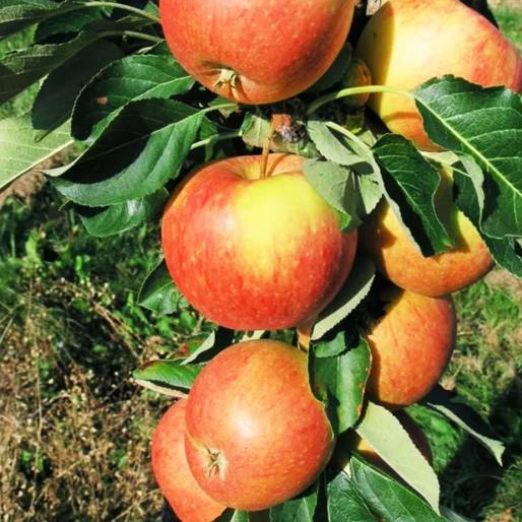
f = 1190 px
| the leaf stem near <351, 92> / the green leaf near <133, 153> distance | 9.1 cm |
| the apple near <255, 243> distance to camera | 47.0 cm |
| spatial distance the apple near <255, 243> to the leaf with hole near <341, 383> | 9.2 cm |
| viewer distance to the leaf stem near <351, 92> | 48.3 cm |
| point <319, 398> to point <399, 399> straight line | 5.3 cm |
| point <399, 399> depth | 55.7 cm |
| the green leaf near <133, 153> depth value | 47.2 cm |
